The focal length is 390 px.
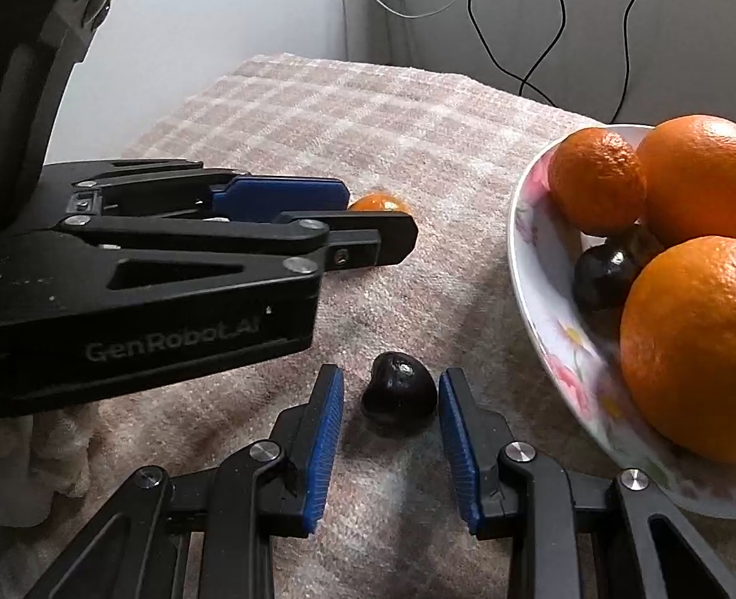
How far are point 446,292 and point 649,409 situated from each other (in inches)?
3.56

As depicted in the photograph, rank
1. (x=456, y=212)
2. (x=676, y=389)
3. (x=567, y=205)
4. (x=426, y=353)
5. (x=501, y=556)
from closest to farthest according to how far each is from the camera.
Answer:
(x=676, y=389) < (x=501, y=556) < (x=567, y=205) < (x=426, y=353) < (x=456, y=212)

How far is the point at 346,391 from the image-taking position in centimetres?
13.5

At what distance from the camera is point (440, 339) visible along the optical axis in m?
0.141

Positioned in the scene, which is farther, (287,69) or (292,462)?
(287,69)

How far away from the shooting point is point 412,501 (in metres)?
0.110

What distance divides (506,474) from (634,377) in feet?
0.148

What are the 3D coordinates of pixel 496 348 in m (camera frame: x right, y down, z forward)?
(0.046, 0.018, 0.135)

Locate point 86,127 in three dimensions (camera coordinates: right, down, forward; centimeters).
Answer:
(-26.8, -15.5, 26.8)

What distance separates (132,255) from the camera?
2.60 inches

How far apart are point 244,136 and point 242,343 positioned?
0.223 m

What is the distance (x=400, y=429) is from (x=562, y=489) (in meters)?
0.067

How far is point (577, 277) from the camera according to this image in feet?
0.389

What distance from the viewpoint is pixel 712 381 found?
5.8cm

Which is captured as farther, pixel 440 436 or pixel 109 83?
pixel 109 83

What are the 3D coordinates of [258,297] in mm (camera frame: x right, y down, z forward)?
(-20, 0, 70)

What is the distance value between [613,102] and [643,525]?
54.1 centimetres

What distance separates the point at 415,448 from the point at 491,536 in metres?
0.056

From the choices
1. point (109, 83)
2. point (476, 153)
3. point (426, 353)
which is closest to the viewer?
point (426, 353)

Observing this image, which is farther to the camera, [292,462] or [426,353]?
[426,353]

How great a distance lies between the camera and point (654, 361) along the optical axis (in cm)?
7.4

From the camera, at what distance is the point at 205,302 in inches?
2.51

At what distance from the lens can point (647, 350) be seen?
7.7cm
